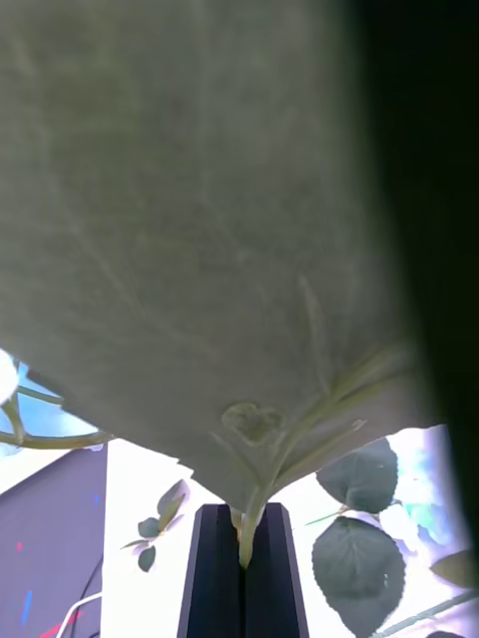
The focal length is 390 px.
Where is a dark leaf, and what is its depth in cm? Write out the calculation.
Location: (363, 574)
Opposite edges: (321, 535), (394, 608)
Size in the image = √((394 - 321)² + (608 - 535)²) = 103 px
Actual size ≈ 10.2 cm
Distance = focal length · actual size / size in the image = 390 · 10.2 / 103 = 38.6 cm
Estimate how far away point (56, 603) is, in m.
1.502
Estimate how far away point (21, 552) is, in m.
1.841
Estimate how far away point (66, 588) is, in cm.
154.3
